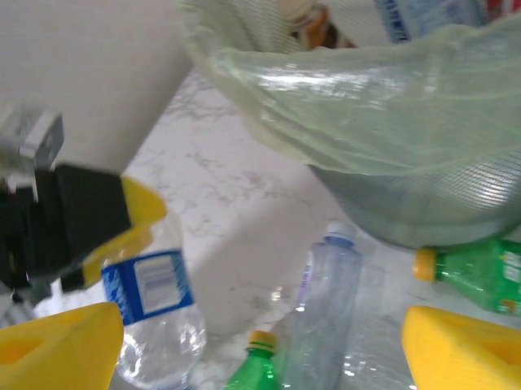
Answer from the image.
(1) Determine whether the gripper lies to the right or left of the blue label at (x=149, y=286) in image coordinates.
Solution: right
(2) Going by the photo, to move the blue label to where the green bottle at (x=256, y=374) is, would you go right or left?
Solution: right
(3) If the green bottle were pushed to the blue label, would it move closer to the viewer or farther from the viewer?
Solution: closer
